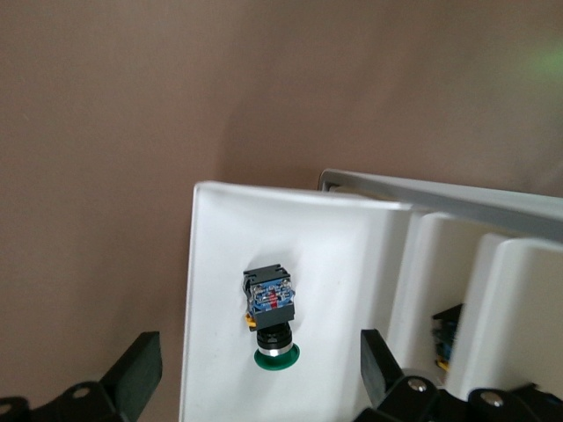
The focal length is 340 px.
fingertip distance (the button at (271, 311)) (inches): 3.9
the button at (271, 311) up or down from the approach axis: down
